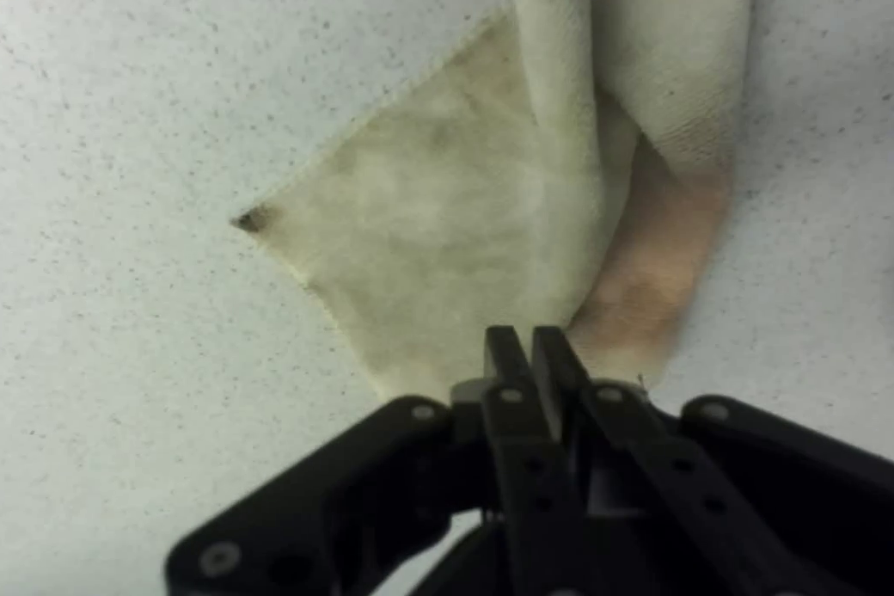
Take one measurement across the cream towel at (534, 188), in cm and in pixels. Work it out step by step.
Actual size ~ 17.4 cm
Edge pixels: (281, 188), (731, 188)
Size in pixels = 731 - 281 = 450 px
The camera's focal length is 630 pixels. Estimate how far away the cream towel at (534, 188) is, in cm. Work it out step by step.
Depth = focal length * actual size / size in pixels = 630 * 17.4 / 450 = 24.4 cm
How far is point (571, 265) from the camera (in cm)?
25.8
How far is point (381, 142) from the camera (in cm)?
23.9
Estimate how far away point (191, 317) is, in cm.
29.0
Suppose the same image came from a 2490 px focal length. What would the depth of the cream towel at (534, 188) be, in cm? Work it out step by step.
Depth = focal length * actual size / size in pixels = 2490 * 17.4 / 450 = 96.3 cm
